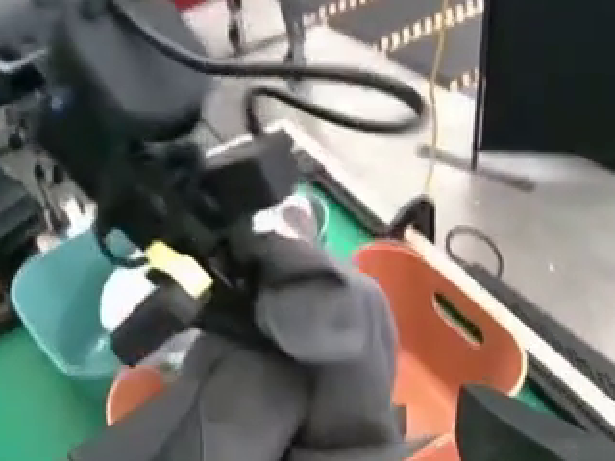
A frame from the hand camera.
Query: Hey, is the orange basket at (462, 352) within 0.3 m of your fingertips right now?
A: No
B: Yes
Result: A
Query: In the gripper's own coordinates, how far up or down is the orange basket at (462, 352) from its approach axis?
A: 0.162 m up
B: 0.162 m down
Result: B
